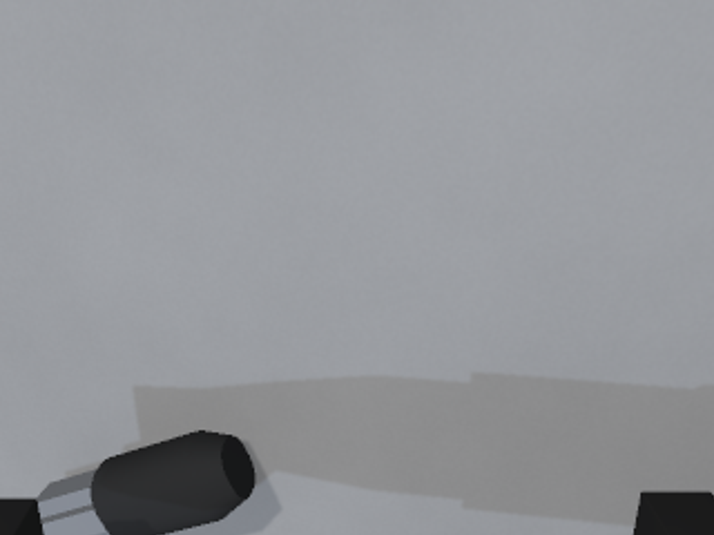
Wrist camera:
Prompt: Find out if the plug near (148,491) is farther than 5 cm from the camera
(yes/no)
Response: yes

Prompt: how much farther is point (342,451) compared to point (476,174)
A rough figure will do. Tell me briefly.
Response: About 2 cm.

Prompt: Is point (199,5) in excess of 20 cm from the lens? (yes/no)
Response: no

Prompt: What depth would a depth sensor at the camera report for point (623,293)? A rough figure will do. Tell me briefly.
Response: That's 11 cm.

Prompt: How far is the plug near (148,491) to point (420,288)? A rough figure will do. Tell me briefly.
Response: Somewhere around 6 cm.

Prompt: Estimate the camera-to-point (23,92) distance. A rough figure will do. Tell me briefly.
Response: About 11 cm.

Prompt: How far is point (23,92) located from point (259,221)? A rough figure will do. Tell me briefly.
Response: Straight line: 4 cm.

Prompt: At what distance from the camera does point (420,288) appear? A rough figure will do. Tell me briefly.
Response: The depth is 12 cm.

